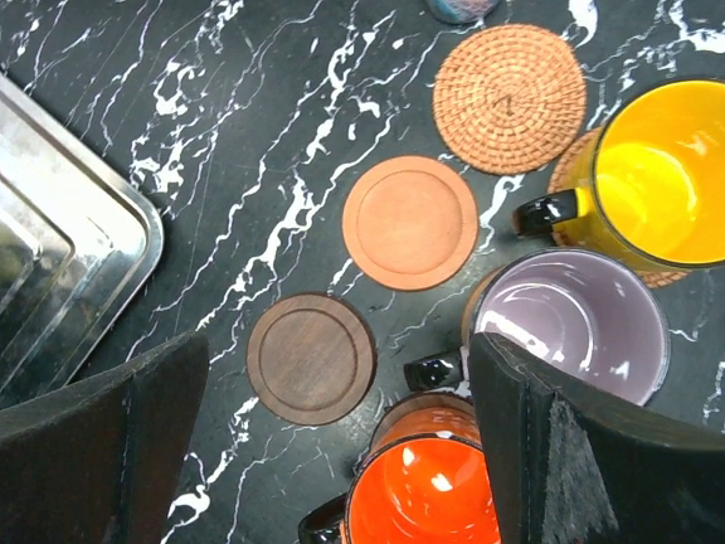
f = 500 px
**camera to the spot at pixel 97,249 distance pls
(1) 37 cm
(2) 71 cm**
(1)

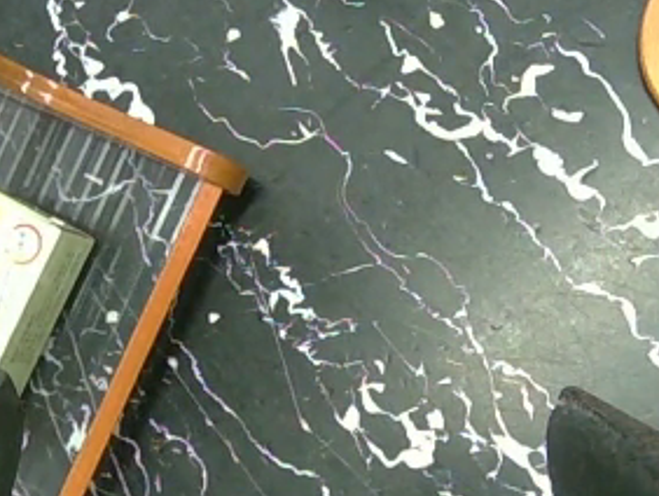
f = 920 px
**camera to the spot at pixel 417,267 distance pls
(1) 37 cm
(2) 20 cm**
(1)

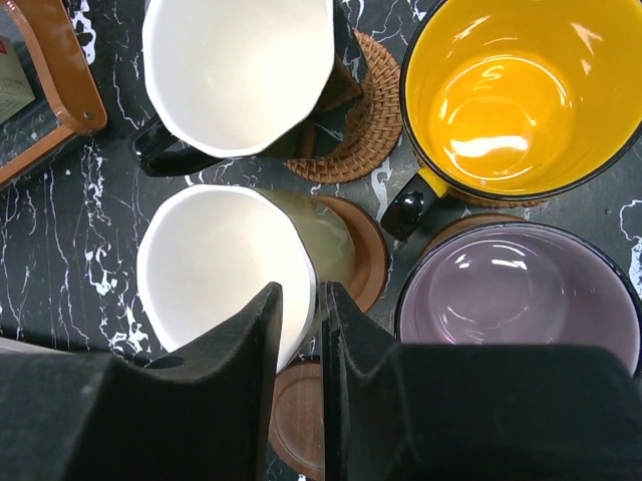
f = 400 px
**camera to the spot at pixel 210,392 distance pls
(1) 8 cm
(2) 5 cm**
(2)

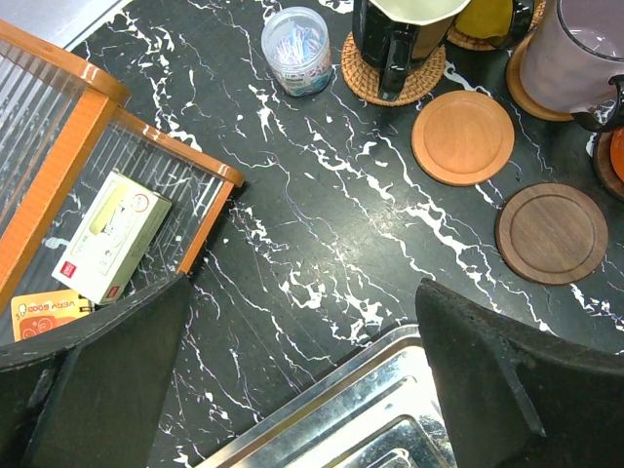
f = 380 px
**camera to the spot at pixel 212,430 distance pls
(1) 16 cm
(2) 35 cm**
(2)

